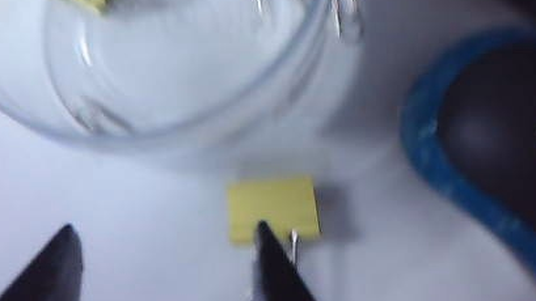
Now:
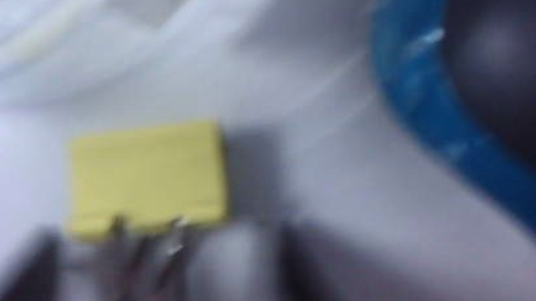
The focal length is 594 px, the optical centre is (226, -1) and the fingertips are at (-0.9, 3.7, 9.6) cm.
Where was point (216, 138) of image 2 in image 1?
[311, 188]
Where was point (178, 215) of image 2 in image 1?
[293, 231]
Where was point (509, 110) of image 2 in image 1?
[474, 166]
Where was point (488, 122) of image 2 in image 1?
[466, 174]
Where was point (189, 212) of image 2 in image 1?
[299, 229]
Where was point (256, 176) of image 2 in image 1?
[334, 214]
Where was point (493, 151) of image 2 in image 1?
[468, 188]
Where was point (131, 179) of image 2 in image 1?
[264, 211]
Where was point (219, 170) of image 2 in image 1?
[314, 206]
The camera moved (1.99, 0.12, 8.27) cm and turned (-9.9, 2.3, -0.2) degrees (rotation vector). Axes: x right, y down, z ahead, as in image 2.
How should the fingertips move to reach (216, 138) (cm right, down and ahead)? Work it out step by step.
Match in image 1: (311, 188)
Lens distortion: small
Without the rotation = (311, 188) rotated by (9.9, -2.3, 0.2) degrees = (284, 79)
Disparity in x = 284 − 216 = 68 px
Pixels from centre = 284 − 226 = 58 px
Depth = (focal length × move right − pixels from centre × move ahead) / disparity = (594 × 1.99 − 58 × 8.27) / 68 = (1182.06 − 479.66) / 68 = 702.4 / 68 = 10.3 cm
Right of the camera = (x − centre x) × depth / focal length = (216 − 226) × 10.3 / 594 = -0.2 cm
Down from the camera = (y − centre y) × depth / focal length = (138 − (-1)) × 10.3 / 594 = 2.4 cm
From the fingertips = (right, down, depth) − fingertips = (-0.2, 2.4, 10.3) − (-0.9, 3.7, 9.6) = (0.7, -1.3, 0.7) cm
Is that point where the fingertips would close? maybe
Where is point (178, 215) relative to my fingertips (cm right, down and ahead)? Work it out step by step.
Match in image 1: (293, 231)
Lens distortion: small
Without the rotation = (293, 231) rotated by (9.9, -2.3, 0.2) degrees = (266, 119)
Disparity in y = 119 − 215 = -96 px
Pixels from centre = 119 − (-1) = 120 px
Depth = (focal length × move down − pixels from centre × move ahead) / disparity = (594 × 0.12 − 120 × 8.27) / (-96) = (71.28 − 992.4) / (-96) = -921.12 / (-96) = 9.6 cm
Right of the camera = (x − centre x) × depth / focal length = (178 − 226) × 9.6 / 594 = -0.8 cm
Down from the camera = (y − centre y) × depth / focal length = (215 − (-1)) × 9.6 / 594 = 3.5 cm
From the fingertips = (right, down, depth) − fingertips = (-0.8, 3.5, 9.6) − (-0.9, 3.7, 9.6) = (0.1, -0.2, 0.0) cm
Is that point where the fingertips would close? yes
